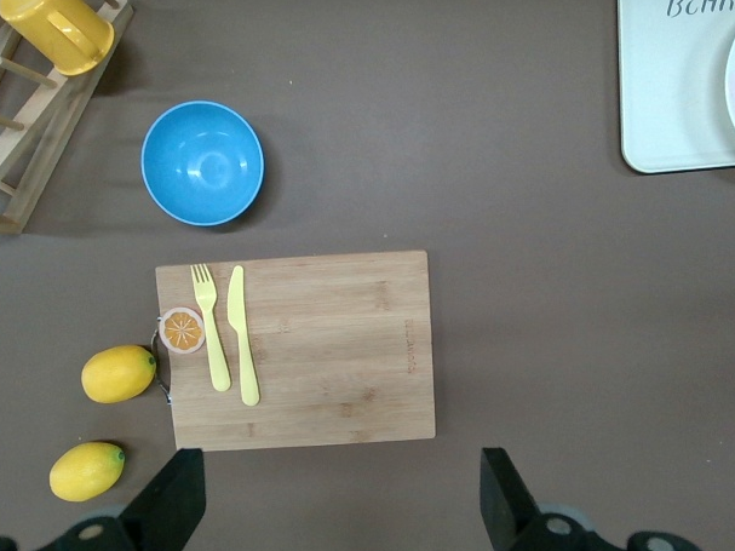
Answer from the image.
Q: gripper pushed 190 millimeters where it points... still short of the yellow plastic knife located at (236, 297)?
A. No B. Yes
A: B.
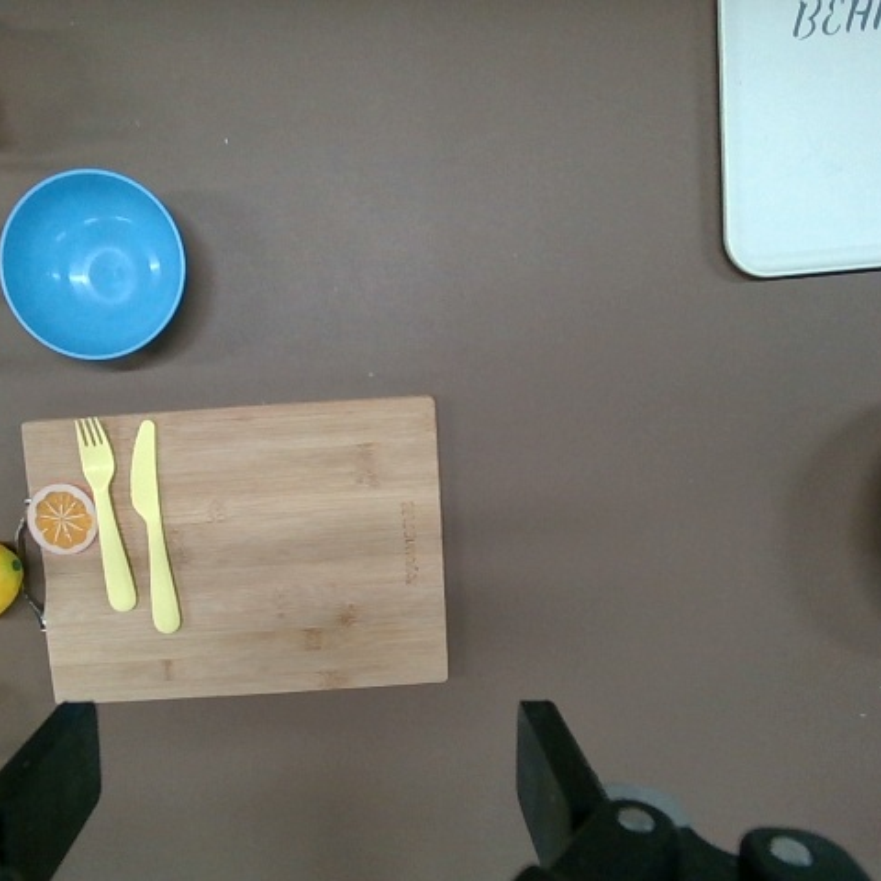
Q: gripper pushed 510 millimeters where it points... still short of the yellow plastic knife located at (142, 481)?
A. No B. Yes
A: A.
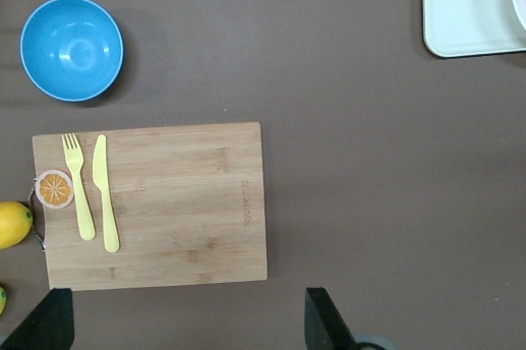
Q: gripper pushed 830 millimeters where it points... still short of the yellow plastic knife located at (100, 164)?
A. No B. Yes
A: A.
